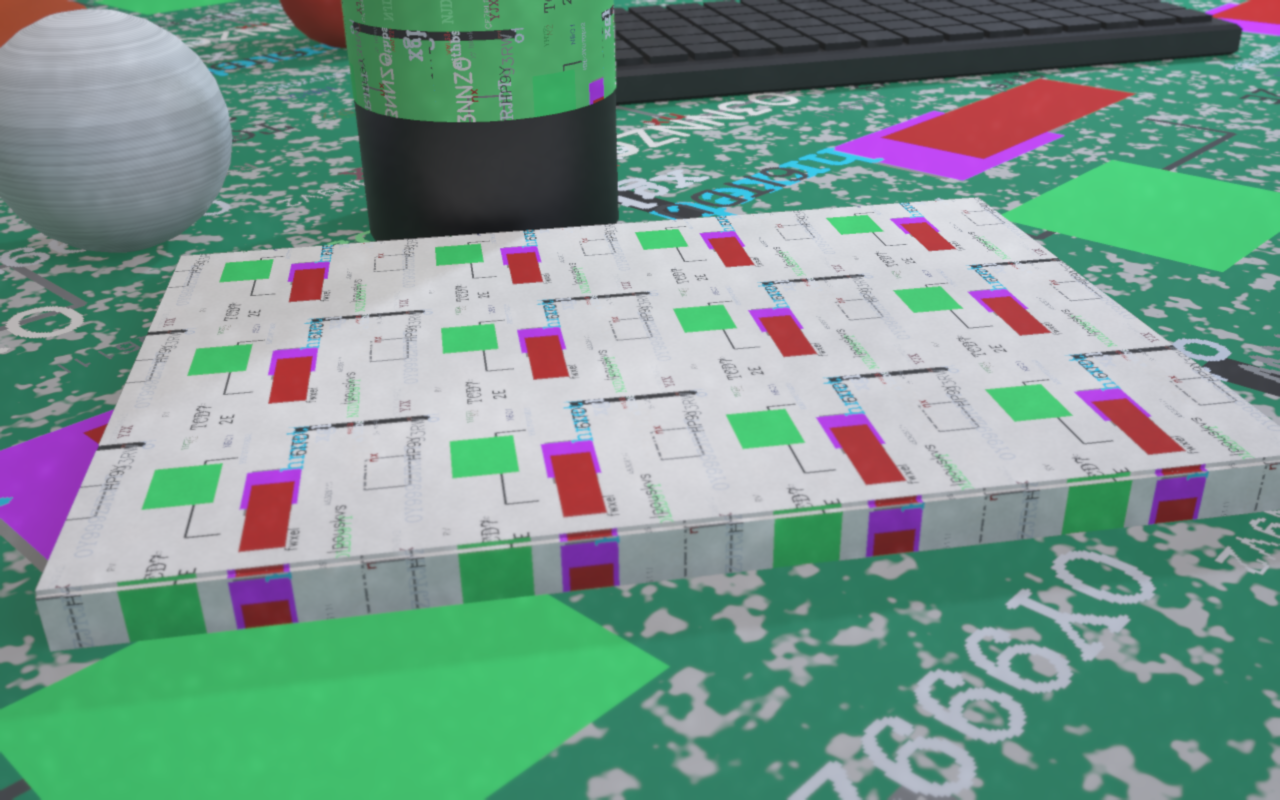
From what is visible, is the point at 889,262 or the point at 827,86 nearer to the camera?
the point at 889,262

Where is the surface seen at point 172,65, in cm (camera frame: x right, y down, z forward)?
(-12.5, -9.0, 33.5)

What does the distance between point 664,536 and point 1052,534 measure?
0.071 meters

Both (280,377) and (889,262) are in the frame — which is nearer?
(280,377)

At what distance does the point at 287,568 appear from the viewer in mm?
201

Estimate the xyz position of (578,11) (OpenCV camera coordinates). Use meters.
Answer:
(-0.016, -0.103, 0.331)

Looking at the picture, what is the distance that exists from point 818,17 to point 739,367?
1.187 feet

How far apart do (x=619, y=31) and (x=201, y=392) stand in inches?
13.65

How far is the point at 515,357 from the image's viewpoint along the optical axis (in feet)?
0.880

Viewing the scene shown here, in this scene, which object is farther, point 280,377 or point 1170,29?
point 1170,29

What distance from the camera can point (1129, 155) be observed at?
0.431m

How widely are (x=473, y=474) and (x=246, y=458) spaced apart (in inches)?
1.71

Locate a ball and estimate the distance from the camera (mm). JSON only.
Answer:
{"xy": [109, 131], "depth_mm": 322}

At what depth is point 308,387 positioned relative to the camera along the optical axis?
25.7cm

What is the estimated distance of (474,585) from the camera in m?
0.208

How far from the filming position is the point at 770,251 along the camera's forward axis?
0.322 metres

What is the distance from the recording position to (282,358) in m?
0.270

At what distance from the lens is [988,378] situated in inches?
10.06
